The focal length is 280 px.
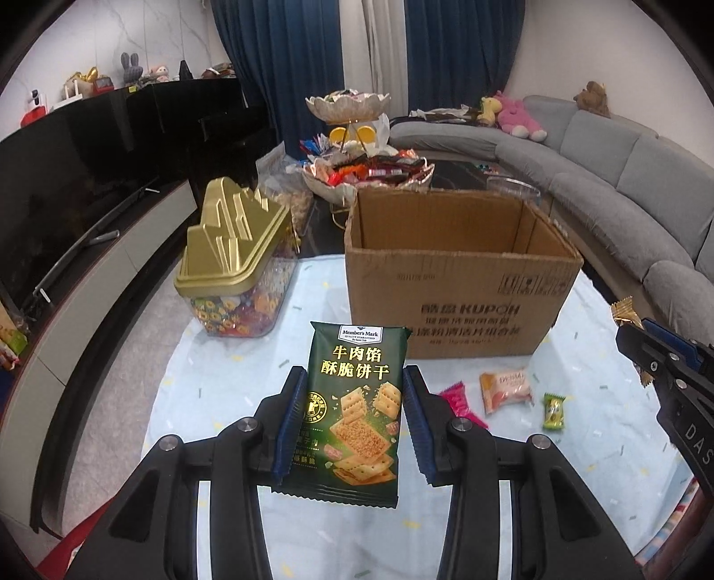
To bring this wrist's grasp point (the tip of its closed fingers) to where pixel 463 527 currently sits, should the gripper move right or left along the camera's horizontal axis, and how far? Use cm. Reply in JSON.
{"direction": "right", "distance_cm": 2.3}

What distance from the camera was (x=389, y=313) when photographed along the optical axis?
0.855ft

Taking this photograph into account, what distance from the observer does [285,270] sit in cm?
41.7

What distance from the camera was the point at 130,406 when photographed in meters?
0.698

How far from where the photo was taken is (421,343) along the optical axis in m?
0.290

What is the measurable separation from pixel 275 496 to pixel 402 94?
284.2 centimetres

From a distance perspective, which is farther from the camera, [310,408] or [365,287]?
[365,287]

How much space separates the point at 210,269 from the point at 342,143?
0.730m

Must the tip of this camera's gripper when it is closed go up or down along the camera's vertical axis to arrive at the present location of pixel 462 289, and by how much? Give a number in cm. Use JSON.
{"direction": "up", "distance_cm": 4.7}

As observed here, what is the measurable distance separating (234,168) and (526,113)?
2.485 m

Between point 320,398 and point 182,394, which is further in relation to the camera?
point 182,394

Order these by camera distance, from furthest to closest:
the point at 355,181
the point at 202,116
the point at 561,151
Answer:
1. the point at 202,116
2. the point at 561,151
3. the point at 355,181

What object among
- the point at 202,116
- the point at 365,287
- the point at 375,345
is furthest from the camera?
the point at 202,116

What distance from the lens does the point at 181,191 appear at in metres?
1.274

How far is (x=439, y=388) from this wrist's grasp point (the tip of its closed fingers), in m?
0.191

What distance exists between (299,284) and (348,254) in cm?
23.0

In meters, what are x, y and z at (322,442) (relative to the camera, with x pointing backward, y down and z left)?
(-0.100, 0.056, 0.012)

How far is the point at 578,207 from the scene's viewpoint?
2.665 feet

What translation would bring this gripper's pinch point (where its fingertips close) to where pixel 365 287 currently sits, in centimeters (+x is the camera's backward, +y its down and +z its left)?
(-11.0, -4.8, -1.1)

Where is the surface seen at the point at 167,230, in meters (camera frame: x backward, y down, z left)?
(-1.195, -0.392, 1.008)

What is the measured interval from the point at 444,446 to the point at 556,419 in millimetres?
263

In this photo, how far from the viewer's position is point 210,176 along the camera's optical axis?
1579 millimetres

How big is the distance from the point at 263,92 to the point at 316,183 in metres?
2.385

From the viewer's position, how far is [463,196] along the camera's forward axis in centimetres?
31.0

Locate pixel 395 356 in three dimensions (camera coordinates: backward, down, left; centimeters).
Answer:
(-12.1, 2.4, -1.9)

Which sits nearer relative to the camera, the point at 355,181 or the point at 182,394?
the point at 182,394

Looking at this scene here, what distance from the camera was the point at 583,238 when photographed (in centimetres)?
86.1
